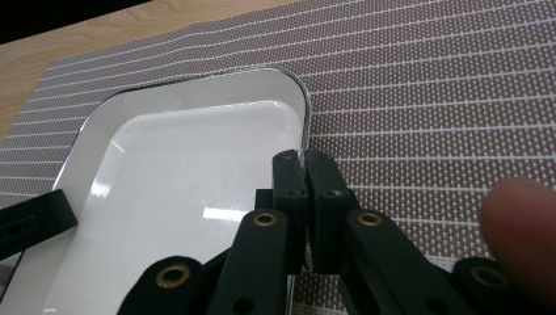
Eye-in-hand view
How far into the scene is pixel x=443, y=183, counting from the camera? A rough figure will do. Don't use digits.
Eleven centimetres
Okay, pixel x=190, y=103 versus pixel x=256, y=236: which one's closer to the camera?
Pixel x=256, y=236
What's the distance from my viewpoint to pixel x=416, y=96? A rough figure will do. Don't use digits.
Thirteen centimetres
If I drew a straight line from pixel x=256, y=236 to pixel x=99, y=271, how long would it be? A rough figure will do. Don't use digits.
Thirteen centimetres
